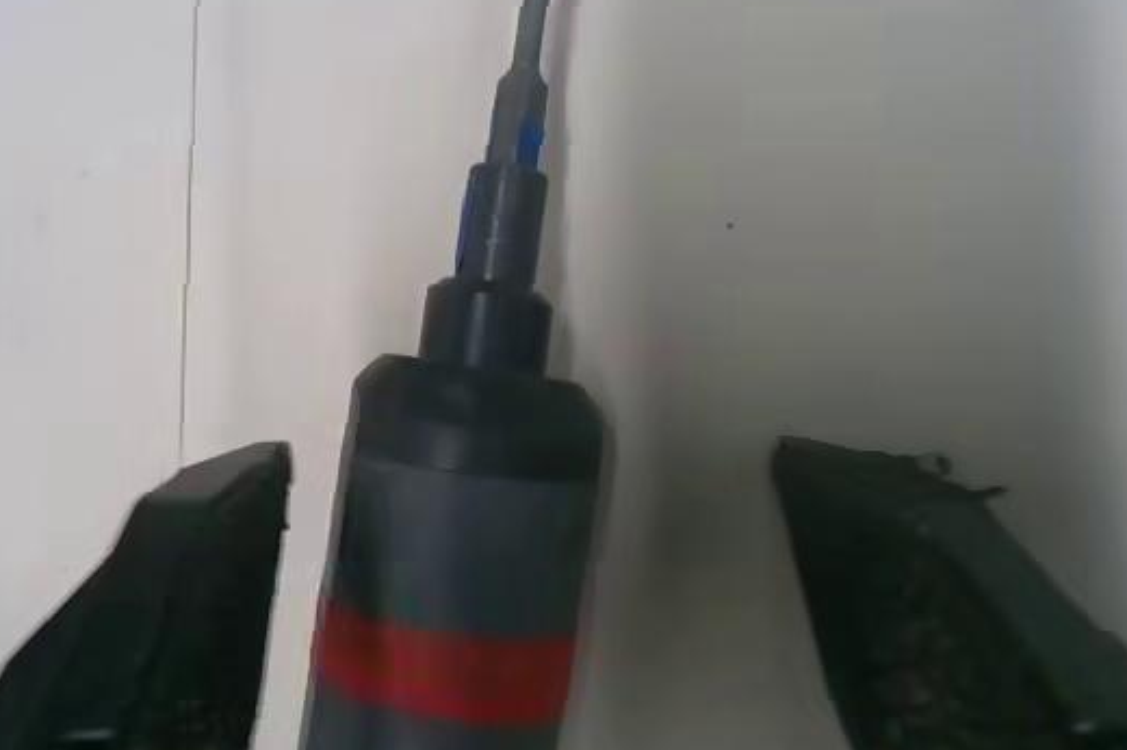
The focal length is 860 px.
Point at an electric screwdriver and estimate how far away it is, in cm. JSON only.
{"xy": [445, 629], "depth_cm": 9.0}
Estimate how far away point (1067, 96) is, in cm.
8.8
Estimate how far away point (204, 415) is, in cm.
16.3
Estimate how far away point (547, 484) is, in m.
0.092
